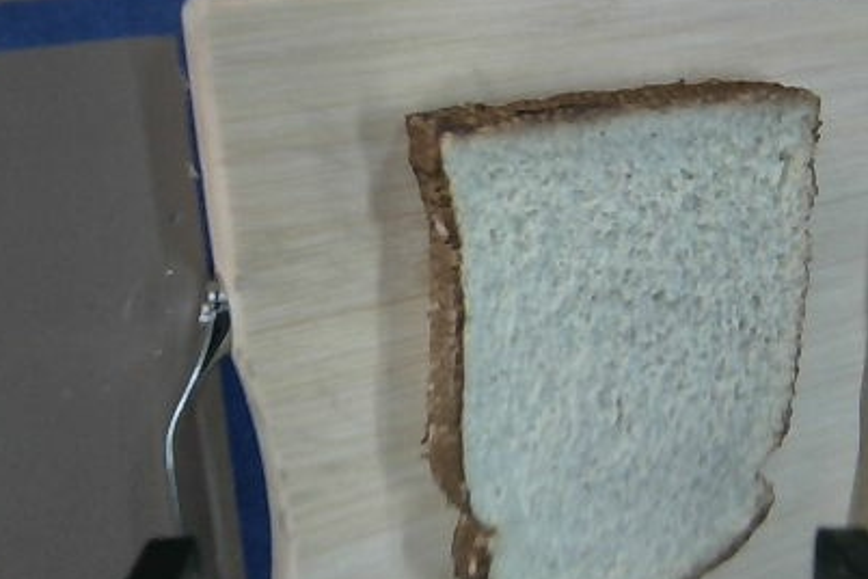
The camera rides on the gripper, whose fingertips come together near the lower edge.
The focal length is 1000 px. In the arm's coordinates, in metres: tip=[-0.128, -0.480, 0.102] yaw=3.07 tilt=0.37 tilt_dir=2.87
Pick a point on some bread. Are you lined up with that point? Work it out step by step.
Bread: at (620, 234)
Spot straight below the gripper: (351, 388)
Gap right in the image ≈ 0.066 m
Gap up in the image ≈ 0.033 m
Image right, in the arm's axes = (cos(yaw), sin(yaw)) = (cos(3.07), sin(3.07)) = (-0.997, 0.072)
Image up, in the arm's axes = (-sin(yaw), cos(yaw)) = (-0.072, -0.997)
Move = gap right · image right + gap up · image up = 0.066 · (-0.997, 0.072) + 0.033 · (-0.072, -0.997) = (-0.068, -0.028) m
Goal = tip + move = (-0.128, -0.480) + (-0.068, -0.028) = (-0.196, -0.508) m
Length of the move = √((-0.068)² + (-0.028)²) = 0.074 m
Lined up (within 0.02 m)? 0.074 ≥ 0.02, so no
